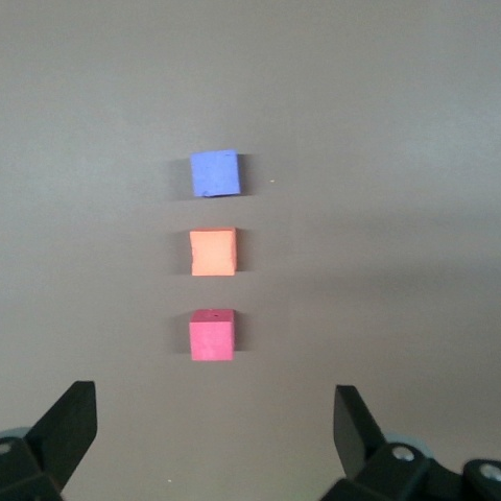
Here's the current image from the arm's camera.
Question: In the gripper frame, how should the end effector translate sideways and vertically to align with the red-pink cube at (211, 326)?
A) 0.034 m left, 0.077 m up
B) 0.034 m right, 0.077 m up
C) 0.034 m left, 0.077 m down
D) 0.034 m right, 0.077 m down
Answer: C

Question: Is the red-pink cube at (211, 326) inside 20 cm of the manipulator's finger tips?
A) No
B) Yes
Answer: A

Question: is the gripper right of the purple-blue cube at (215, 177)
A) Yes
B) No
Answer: A

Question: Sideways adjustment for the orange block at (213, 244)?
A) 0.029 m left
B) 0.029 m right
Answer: A

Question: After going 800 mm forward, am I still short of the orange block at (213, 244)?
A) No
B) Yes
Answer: A

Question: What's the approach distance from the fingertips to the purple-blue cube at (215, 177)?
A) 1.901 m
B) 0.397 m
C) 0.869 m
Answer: B

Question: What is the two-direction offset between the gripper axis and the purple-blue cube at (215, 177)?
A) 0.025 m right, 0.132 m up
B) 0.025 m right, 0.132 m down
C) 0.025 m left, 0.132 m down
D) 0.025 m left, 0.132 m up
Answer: D

